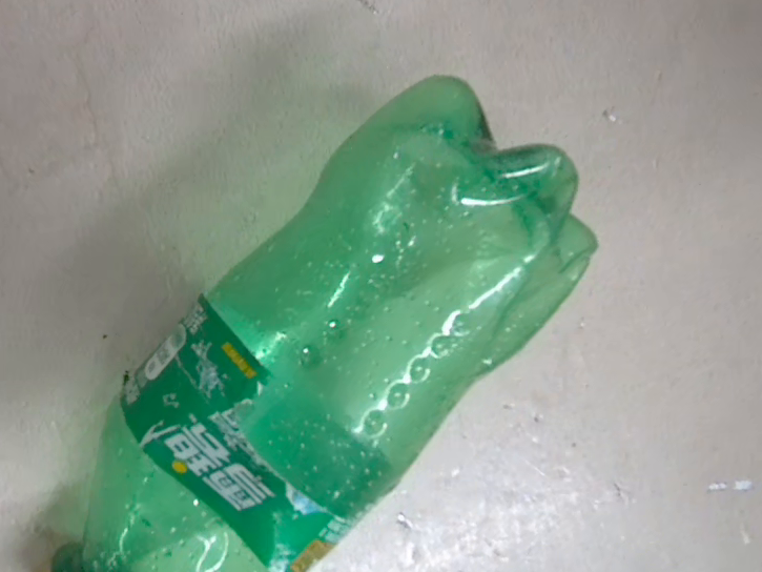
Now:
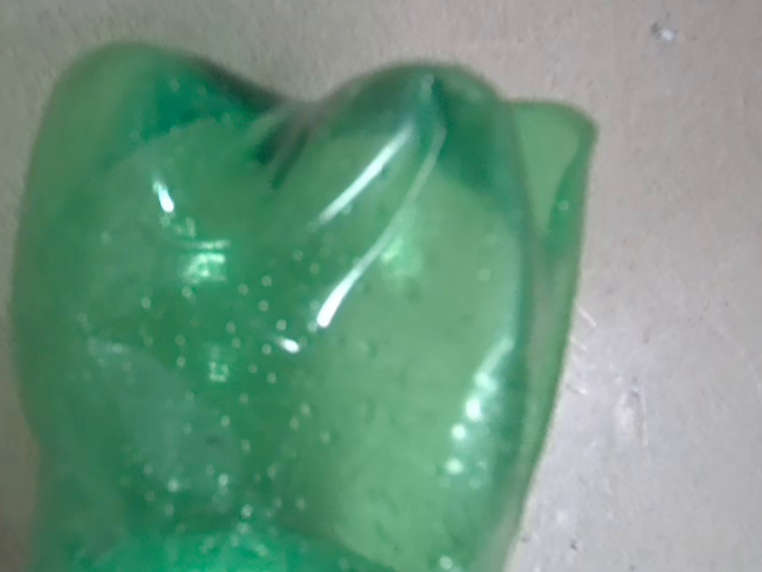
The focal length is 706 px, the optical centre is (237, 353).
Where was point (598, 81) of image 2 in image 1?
[571, 135]
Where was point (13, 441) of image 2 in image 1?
[220, 266]
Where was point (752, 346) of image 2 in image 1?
[657, 313]
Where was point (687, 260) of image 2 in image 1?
[618, 250]
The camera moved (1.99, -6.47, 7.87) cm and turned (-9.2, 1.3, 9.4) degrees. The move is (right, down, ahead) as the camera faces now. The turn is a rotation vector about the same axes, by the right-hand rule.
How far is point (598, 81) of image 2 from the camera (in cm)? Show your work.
Same point in image 1: (571, 135)
Lens distortion: small, but non-square pixels can throw off triangulation
Depth by eye ~ 11.7 cm
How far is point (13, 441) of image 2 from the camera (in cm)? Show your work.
Same point in image 1: (220, 266)
Lens distortion: small
Corrected for the turn = (220, 266) rotated by (9.2, -1.3, -9.4) degrees = (179, 153)
Parallax in y = 153 - 441 = -288 px
Pixels from centre = 153 - 353 = -200 px
Depth = (focal length * move down - pixels from centre * move ahead) / parallax = (706 * (-6.47) - (-200) * 7.87) / (-288) = (-4567.82 - (-1574)) / (-288) = -2993.82 / (-288) = 10.4 cm
